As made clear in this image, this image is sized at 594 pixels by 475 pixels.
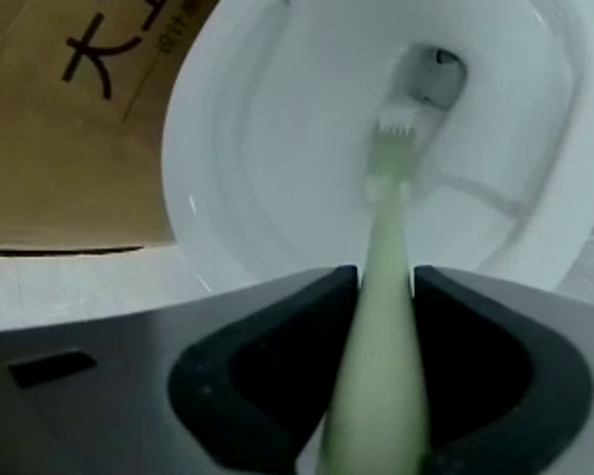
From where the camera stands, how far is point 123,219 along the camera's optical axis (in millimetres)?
473

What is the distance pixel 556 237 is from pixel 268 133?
28.6 centimetres

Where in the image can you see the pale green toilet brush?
(382,278)

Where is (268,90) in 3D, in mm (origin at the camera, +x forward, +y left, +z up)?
(316, 37, 156)

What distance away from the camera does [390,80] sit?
0.360 metres

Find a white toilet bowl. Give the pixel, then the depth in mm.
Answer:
[256, 135], 324 mm

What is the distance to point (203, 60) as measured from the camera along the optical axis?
0.256m

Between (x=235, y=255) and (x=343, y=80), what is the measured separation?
0.242 meters

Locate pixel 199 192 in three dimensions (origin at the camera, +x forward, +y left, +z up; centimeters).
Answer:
(27.4, 8.5, 3.5)

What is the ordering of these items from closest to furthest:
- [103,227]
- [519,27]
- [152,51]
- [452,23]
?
[519,27] < [452,23] < [152,51] < [103,227]

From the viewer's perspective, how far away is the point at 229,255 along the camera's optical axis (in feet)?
0.849

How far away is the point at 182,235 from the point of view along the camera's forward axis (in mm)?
273

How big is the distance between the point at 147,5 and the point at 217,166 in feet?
0.694

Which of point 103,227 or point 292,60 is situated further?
point 103,227

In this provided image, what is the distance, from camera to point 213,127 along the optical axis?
27.9 centimetres

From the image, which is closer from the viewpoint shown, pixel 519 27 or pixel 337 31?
pixel 519 27

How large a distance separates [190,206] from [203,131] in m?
0.067

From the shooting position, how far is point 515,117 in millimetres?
240

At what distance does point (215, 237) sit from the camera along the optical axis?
0.266m
